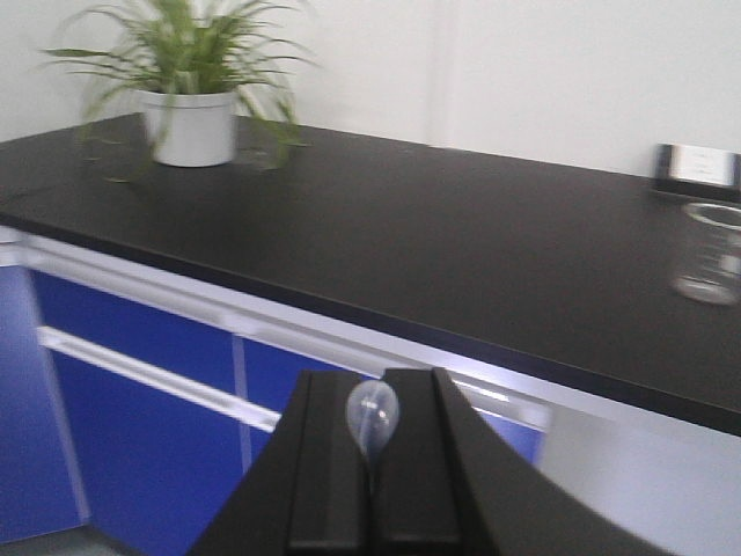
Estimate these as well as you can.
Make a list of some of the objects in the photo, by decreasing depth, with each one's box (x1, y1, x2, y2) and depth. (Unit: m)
potted green plant: [45, 0, 303, 167]; 0.940 m
clear glass jar: [673, 203, 741, 305]; 0.628 m

